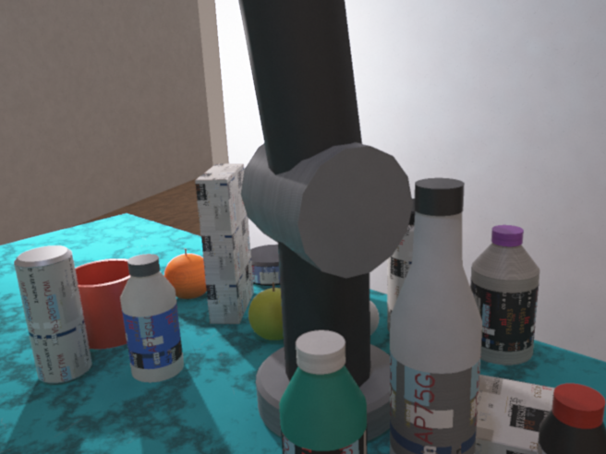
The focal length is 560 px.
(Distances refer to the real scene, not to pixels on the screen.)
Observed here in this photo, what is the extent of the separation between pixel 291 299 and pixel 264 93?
167 millimetres

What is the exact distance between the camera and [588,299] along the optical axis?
0.860 meters

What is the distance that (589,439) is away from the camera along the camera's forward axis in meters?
0.350

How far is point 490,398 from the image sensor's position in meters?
0.473

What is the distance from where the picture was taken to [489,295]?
556mm

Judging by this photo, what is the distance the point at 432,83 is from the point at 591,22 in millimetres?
257

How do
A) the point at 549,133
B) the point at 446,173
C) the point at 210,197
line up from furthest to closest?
the point at 446,173 → the point at 549,133 → the point at 210,197

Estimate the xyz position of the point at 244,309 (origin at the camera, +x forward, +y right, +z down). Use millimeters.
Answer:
(708, -74, 104)

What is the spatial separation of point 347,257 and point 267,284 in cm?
37.6

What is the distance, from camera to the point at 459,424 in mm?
368

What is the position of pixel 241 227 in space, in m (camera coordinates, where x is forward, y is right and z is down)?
(0.697, -0.076, 0.001)

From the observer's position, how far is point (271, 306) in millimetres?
613

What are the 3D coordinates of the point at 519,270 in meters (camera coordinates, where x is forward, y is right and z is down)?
(0.544, 0.210, 0.043)

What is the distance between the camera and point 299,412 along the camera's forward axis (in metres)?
0.337

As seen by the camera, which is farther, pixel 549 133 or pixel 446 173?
pixel 446 173

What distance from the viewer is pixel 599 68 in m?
0.772

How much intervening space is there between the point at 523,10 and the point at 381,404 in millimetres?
640

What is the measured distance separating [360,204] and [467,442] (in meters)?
0.179

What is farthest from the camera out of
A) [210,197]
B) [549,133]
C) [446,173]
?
[446,173]

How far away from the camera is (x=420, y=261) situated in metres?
0.353

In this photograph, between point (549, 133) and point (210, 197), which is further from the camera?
point (549, 133)

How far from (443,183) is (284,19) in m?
0.153
